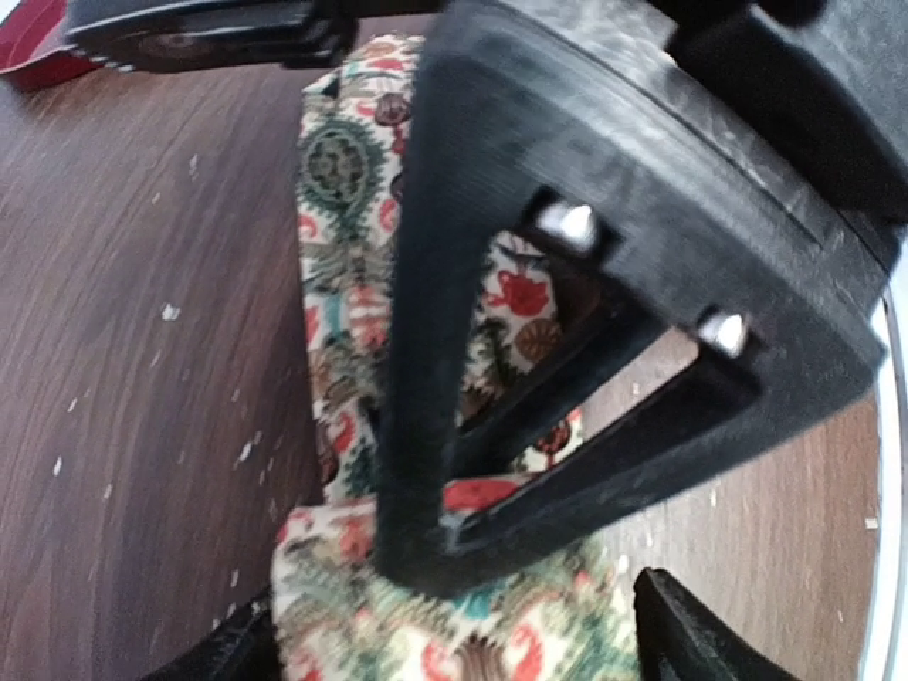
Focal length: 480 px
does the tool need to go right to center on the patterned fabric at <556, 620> Yes.
